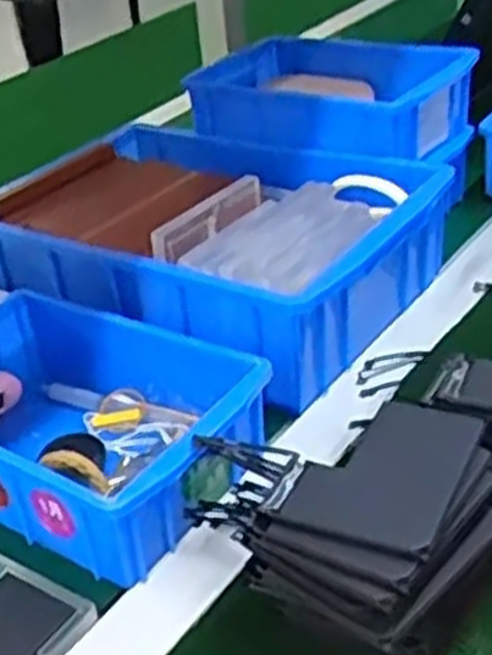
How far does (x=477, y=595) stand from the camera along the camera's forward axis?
0.433 metres

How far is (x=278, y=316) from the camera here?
1.711 ft

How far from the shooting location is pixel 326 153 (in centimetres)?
69.3

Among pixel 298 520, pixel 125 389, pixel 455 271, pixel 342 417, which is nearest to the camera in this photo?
pixel 298 520

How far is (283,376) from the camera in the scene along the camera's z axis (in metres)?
0.548

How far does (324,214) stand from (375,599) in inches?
12.44

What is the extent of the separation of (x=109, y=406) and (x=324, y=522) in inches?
8.87

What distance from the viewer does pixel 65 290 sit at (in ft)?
2.068

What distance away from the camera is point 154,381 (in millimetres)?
558

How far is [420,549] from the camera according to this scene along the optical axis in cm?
36.2

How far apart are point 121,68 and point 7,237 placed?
1.739ft

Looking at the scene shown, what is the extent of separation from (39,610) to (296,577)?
133 mm

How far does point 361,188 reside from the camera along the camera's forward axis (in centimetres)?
64.9

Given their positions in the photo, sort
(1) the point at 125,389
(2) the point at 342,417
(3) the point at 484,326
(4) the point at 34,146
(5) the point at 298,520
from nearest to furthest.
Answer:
(5) the point at 298,520 → (2) the point at 342,417 → (1) the point at 125,389 → (3) the point at 484,326 → (4) the point at 34,146

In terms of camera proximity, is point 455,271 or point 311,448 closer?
point 311,448

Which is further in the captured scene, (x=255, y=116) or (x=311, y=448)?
(x=255, y=116)

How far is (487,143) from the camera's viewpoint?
2.535 ft

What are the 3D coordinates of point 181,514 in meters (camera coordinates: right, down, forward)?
(-0.032, 0.092, 0.457)

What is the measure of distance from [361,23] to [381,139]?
5.445 feet

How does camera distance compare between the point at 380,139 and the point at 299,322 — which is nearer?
the point at 299,322

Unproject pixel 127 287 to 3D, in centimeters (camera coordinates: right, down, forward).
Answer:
(-7.5, -2.6, 58.9)

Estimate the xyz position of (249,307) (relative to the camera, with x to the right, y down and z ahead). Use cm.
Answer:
(0.2, -1.1, 53.4)

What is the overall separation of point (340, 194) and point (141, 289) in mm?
166
